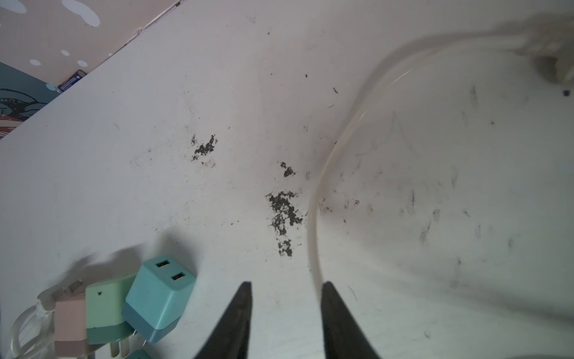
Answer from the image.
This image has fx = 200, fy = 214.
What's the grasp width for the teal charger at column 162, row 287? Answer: About 0.045 m
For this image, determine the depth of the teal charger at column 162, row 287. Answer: About 0.156 m
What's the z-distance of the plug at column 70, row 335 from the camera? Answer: About 0.176 m
